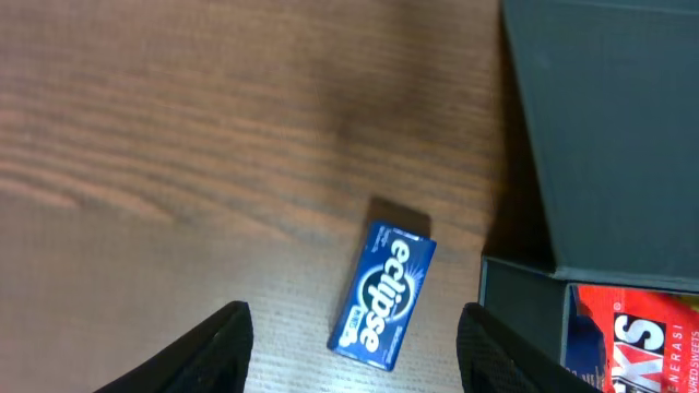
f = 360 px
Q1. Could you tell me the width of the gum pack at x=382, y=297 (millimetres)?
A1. 37 millimetres

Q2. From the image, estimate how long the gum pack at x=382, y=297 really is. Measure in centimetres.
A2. 7.5 centimetres

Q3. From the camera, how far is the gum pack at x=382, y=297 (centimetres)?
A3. 19.5 centimetres

